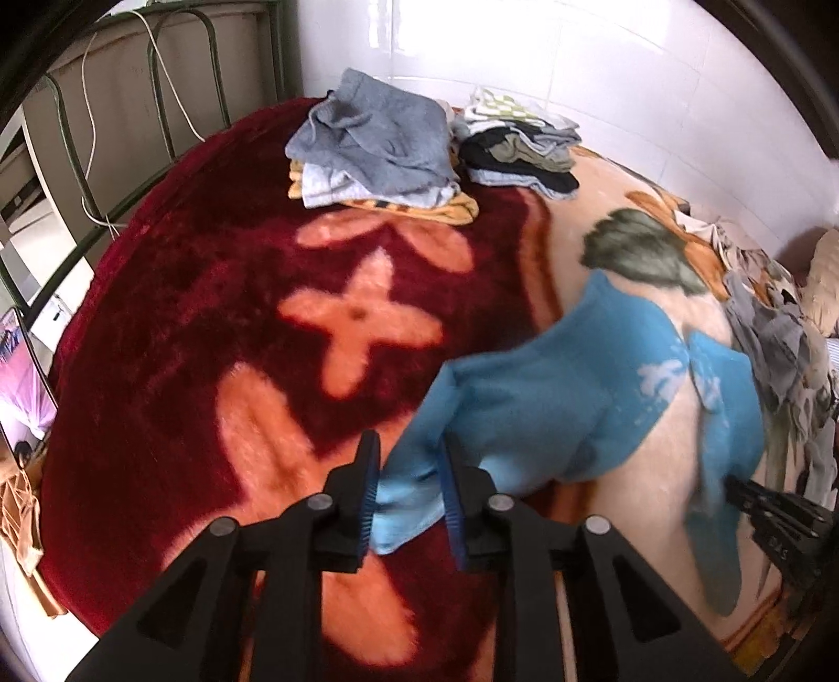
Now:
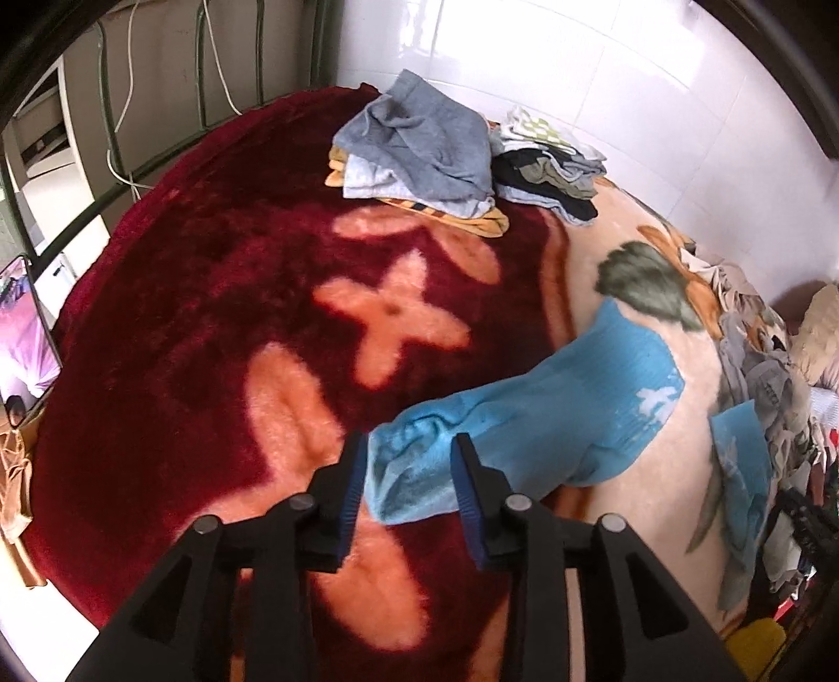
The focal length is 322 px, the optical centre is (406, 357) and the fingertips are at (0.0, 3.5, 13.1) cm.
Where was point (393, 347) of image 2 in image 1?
[360, 352]
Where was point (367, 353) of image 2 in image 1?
[334, 361]
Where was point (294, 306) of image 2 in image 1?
[260, 323]
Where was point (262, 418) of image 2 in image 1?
[233, 439]
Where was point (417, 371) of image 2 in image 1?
[386, 374]
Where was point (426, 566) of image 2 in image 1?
[408, 580]
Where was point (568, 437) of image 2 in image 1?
[561, 428]
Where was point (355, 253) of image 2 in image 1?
[319, 261]
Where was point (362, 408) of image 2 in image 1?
[330, 419]
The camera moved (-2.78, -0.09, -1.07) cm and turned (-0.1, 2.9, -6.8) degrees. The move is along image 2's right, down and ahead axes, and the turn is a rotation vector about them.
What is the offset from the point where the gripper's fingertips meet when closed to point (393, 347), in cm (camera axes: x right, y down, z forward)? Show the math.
Match in image 1: (360, 352)
Lens distortion: small
Corrected for the turn = (360, 352) rotated by (0.1, -2.9, 6.8) degrees = (344, 345)
Parallax in x = 344 - 393 = -49 px
Pixels from centre = 344 - 406 = -62 px
Depth = (focal length × move right - pixels from centre × move ahead) / parallax = (322 × (-2.78) - (-62) × (-1.07)) / (-49) = (-895.16 - 66.34) / (-49) = -961.5 / (-49) = 19.6 cm
Right of the camera = (x - centre x) × depth / focal length = (393 - 406) × 19.6 / 322 = -0.8 cm
Down from the camera = (y - centre y) × depth / focal length = (347 - 357) × 19.6 / 322 = -0.6 cm
Offset = (right, down, depth) - fingertips = (-0.8, -0.6, 19.6) - (0.0, 3.5, 13.1) = (-0.8, -4.1, 6.5) cm
Between the fingers? no
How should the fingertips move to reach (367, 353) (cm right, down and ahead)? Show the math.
Match in image 1: (334, 361)
Lens distortion: small
Corrected for the turn = (334, 361) rotated by (0.1, -2.9, 6.8) degrees = (317, 351)
Parallax in x = 317 - 367 = -50 px
Pixels from centre = 317 - 406 = -89 px
Depth = (focal length × move right - pixels from centre × move ahead) / parallax = (322 × (-2.78) - (-89) × (-1.07)) / (-50) = (-895.16 - 95.23) / (-50) = -990.39 / (-50) = 19.8 cm
Right of the camera = (x - centre x) × depth / focal length = (367 - 406) × 19.8 / 322 = -2.4 cm
Down from the camera = (y - centre y) × depth / focal length = (353 - 357) × 19.8 / 322 = -0.2 cm
Offset = (right, down, depth) - fingertips = (-2.4, -0.2, 19.8) - (0.0, 3.5, 13.1) = (-2.4, -3.7, 6.7) cm
Between the fingers? no
